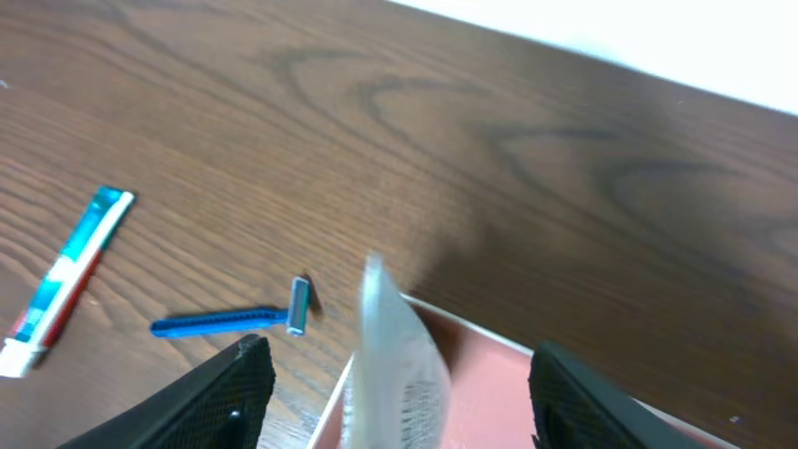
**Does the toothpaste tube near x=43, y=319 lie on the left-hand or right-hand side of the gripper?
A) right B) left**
B) left

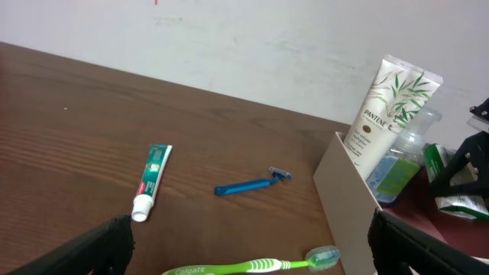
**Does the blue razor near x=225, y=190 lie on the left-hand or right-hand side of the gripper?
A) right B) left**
B) left

